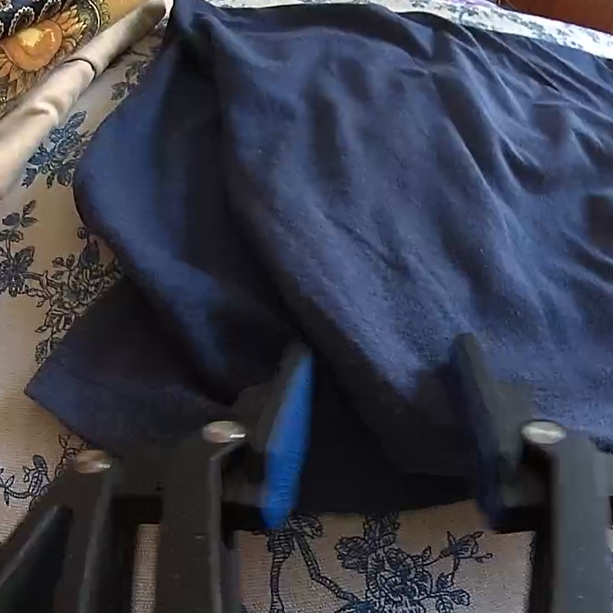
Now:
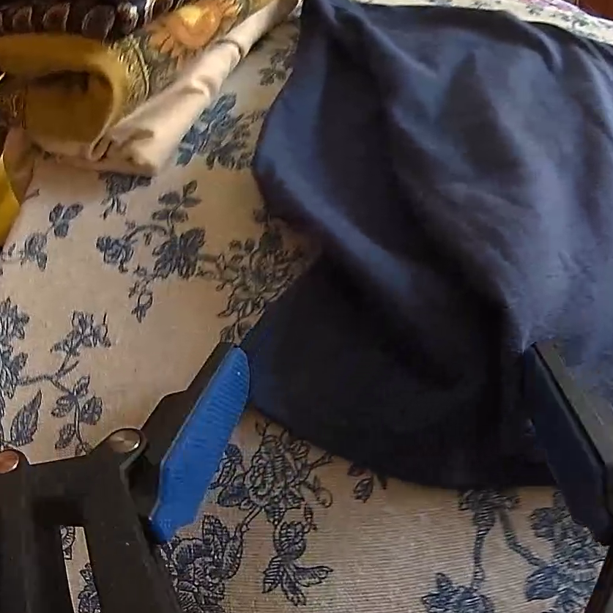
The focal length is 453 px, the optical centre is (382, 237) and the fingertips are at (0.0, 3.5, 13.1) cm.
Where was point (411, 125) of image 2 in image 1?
[246, 128]
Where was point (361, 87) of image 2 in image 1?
[202, 93]
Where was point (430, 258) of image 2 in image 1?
[246, 268]
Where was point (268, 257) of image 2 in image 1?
[84, 272]
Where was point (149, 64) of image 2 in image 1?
out of view
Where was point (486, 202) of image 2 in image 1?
[312, 207]
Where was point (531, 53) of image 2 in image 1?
[396, 44]
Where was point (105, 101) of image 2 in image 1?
out of view
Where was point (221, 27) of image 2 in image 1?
[63, 46]
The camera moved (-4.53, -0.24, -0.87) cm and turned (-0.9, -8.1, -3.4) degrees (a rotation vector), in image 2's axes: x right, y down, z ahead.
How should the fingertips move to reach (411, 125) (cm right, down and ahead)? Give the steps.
Same point in image 1: (246, 128)
Lens distortion: too large to triangulate
Depth ≈ 18.9 cm
Right of the camera ≈ 1.3 cm
Down from the camera ≈ -4.8 cm
From the fingertips = (right, down, depth) − fingertips = (1.3, -4.8, 18.9) − (0.0, 3.5, 13.1) = (1.3, -8.3, 5.8) cm
If I closed now, would that point be between the fingertips? no
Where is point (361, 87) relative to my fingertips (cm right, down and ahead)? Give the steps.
Same point in image 1: (202, 93)
Lens distortion: too large to triangulate
Depth ≈ 21.7 cm
Right of the camera ≈ -1.0 cm
Down from the camera ≈ -7.5 cm
From the fingertips = (right, down, depth) − fingertips = (-1.0, -7.5, 21.7) − (0.0, 3.5, 13.1) = (-1.0, -11.0, 8.6) cm
If I closed now, would that point be between the fingertips? no
